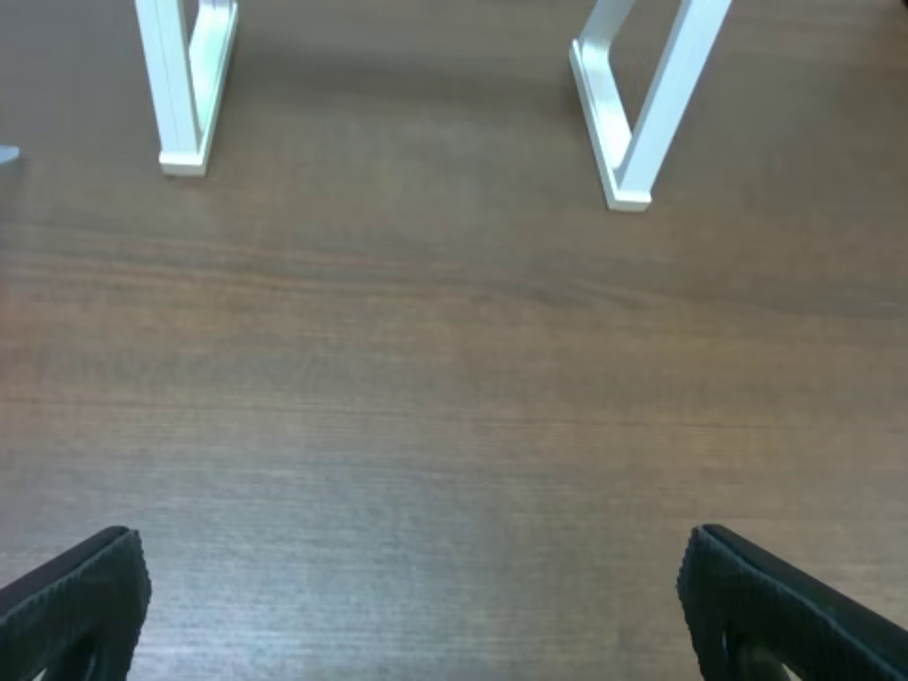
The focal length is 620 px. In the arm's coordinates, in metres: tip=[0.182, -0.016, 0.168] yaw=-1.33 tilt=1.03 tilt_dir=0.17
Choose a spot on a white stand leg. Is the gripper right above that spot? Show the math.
White stand leg: at (628, 154)
Spot straight below the gripper: (360, 637)
Offset right in the image ≈ 0.145 m
Offset up in the image ≈ 0.273 m
Image right, in the arm's axes = (cos(yaw), sin(yaw)) = (cos(-1.33), sin(-1.33)) = (0.238, -0.971)
Image up, in the arm's axes = (-sin(yaw), cos(yaw)) = (0.971, 0.238)
Move = offset right × image right + offset up × image up = 0.145 × (0.238, -0.971) + 0.273 × (0.971, 0.238) = (0.300, -0.076) m
Goal = tip + move = (0.182, -0.016) + (0.300, -0.076) = (0.482, -0.092) m
Length of the move = √(0.300² + (-0.076)²) = 0.309 m
Lined up (within 0.02 m)? 0.309 ≥ 0.02, so no
